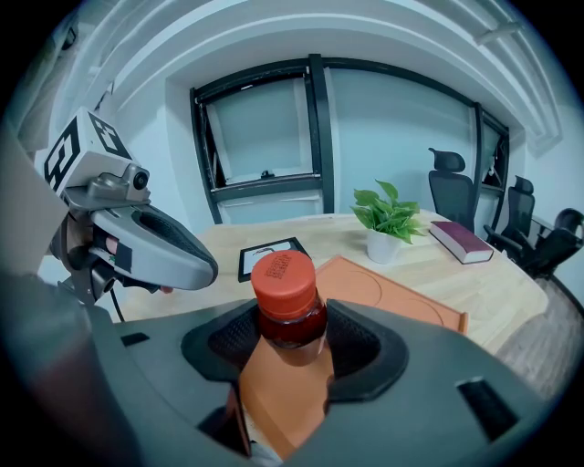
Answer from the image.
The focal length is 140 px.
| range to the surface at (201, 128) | 779 mm. |
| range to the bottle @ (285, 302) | 56 mm. |
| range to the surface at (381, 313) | 63 mm. |
